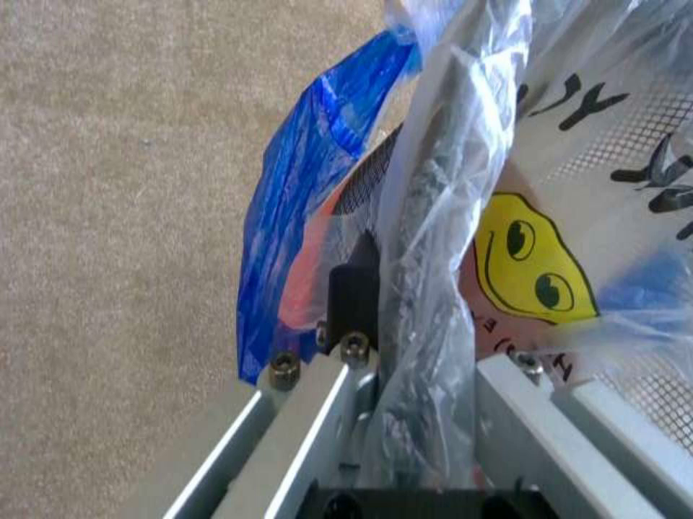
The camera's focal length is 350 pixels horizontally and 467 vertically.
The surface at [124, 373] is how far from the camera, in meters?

0.345 meters

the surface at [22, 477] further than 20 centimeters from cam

yes

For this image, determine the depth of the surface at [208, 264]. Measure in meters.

0.406 meters

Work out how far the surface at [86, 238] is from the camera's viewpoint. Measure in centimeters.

35.9 centimeters

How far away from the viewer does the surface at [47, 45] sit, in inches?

15.3 inches

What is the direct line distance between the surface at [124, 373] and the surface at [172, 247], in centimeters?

10.9 centimeters

